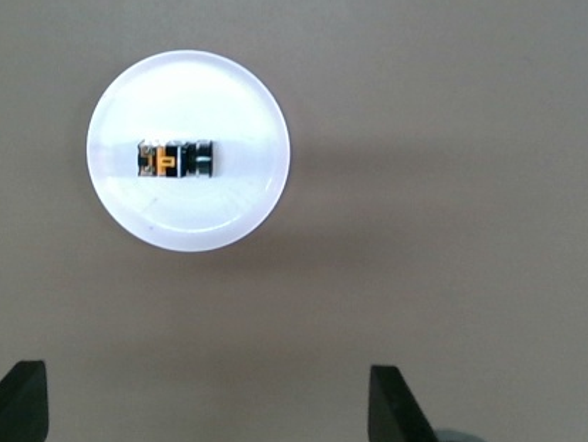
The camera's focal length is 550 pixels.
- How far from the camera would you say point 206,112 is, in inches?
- approximately 19 inches
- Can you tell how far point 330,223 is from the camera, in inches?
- approximately 21 inches
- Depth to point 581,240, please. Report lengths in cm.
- approximately 56 centimetres
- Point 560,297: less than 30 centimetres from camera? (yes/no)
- no
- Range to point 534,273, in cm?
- approximately 56 centimetres
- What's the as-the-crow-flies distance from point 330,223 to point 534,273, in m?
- approximately 0.21 metres
